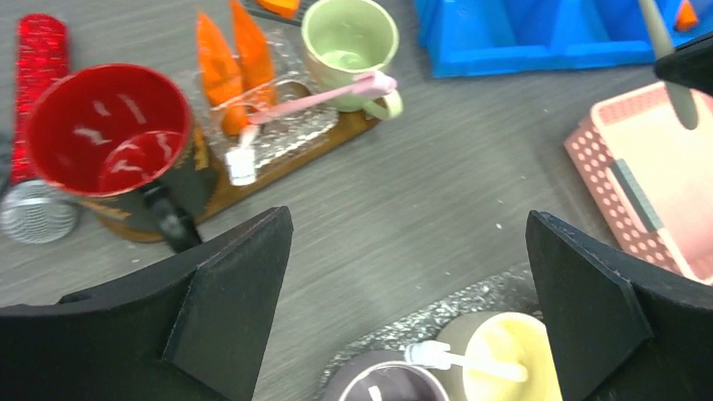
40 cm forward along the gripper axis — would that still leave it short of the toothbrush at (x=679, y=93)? no
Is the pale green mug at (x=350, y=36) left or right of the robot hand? left
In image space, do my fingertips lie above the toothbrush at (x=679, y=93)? no
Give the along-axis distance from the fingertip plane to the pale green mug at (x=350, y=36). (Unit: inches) 12.3 in
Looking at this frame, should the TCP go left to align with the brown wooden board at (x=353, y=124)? yes
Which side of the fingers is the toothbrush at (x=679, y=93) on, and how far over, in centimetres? right 19.1 cm
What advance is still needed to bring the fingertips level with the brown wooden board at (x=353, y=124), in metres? 0.248 m
